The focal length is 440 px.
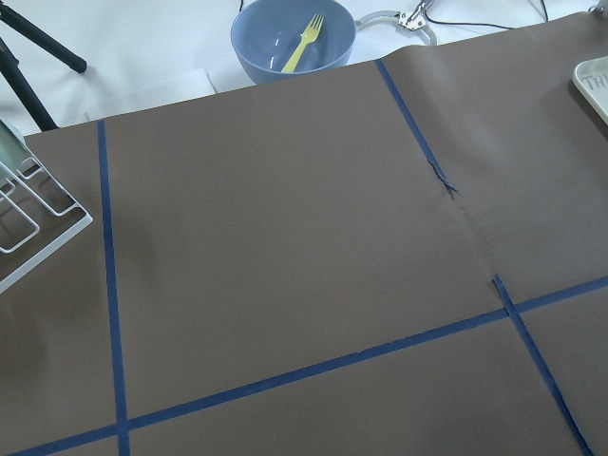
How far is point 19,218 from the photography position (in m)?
0.517

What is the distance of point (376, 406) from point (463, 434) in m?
0.081

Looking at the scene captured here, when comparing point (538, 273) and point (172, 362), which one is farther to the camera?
point (538, 273)

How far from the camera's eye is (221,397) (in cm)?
42.1

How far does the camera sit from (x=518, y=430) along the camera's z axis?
0.402 meters

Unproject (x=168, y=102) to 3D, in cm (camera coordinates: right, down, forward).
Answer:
(-22.9, -21.7, 74.6)

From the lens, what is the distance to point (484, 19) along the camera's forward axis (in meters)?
0.839

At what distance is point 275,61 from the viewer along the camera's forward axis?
744 mm

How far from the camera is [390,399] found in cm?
41.8

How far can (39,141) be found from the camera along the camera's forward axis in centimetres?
57.8

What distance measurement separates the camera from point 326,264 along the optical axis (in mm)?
486

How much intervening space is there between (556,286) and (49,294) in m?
0.542

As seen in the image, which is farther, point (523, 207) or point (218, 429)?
point (523, 207)

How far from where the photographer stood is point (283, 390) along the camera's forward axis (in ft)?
1.389

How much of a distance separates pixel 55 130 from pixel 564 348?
65.6cm

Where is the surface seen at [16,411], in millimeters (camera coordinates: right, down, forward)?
(-274, 173, 418)

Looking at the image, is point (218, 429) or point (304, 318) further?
point (304, 318)

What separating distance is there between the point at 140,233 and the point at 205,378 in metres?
0.187

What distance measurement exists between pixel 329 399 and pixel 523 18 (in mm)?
806

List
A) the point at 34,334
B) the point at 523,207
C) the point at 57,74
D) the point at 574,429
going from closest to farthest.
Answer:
the point at 574,429 < the point at 34,334 < the point at 523,207 < the point at 57,74

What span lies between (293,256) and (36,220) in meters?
0.303

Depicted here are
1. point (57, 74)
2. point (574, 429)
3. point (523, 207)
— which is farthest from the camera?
point (57, 74)

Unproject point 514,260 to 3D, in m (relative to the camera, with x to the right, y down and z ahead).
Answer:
(0.230, 0.033, 0.485)
